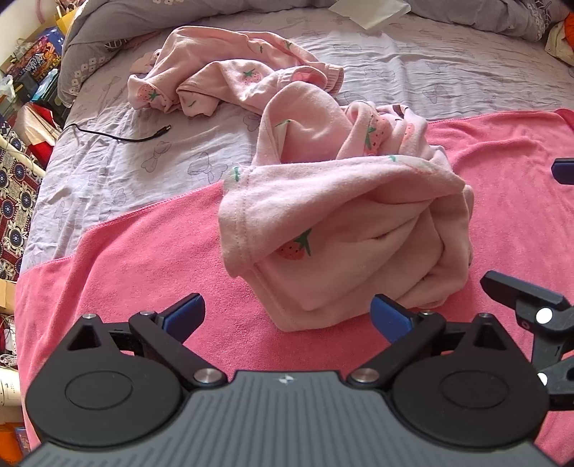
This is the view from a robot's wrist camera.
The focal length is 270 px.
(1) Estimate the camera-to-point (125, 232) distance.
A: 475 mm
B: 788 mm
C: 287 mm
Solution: C: 287 mm
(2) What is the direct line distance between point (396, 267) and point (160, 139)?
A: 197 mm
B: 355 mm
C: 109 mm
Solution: B: 355 mm
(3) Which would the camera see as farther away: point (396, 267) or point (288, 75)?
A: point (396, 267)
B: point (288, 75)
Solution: B: point (288, 75)
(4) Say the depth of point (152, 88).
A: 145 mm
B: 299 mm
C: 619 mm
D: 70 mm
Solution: B: 299 mm
